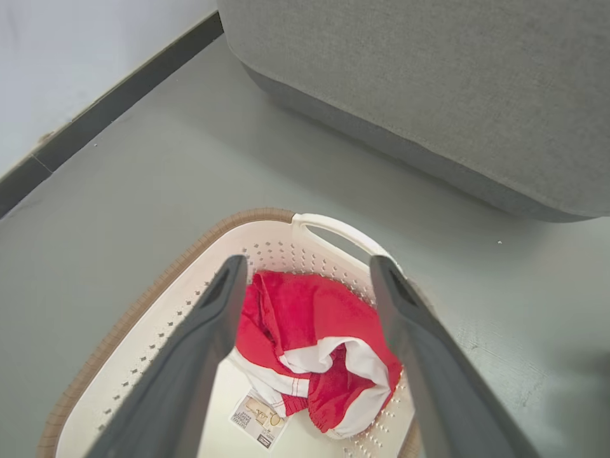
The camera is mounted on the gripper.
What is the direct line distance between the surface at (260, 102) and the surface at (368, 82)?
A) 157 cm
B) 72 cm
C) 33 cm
C) 33 cm
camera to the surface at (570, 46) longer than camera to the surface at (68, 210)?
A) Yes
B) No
B) No
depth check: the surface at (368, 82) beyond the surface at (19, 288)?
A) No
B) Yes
A) No
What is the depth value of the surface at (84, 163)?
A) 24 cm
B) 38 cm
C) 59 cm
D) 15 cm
C) 59 cm
